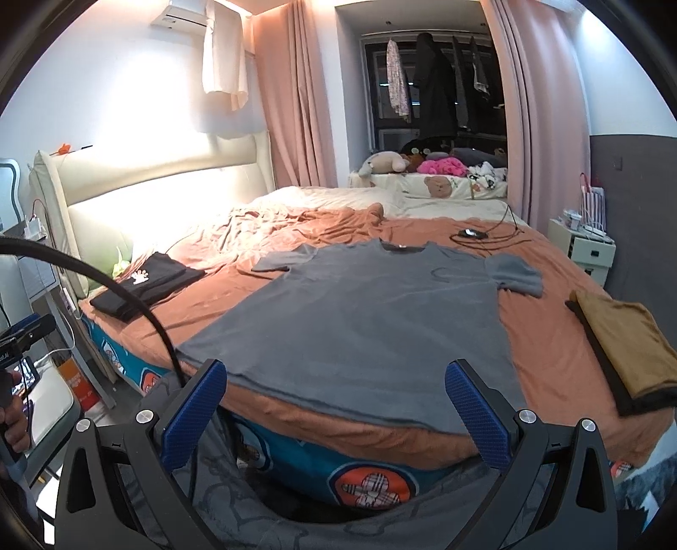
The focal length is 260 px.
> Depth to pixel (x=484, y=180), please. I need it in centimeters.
It's 157.2 cm away.
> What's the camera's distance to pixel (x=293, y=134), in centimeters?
The depth is 174.5 cm.
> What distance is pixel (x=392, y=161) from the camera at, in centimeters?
Close to 173.7 cm.
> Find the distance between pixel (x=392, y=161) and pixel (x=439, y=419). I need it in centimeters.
Around 185.6 cm, point to point.
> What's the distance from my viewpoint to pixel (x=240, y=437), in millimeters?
436 mm or so.
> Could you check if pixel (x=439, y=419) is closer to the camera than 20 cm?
no
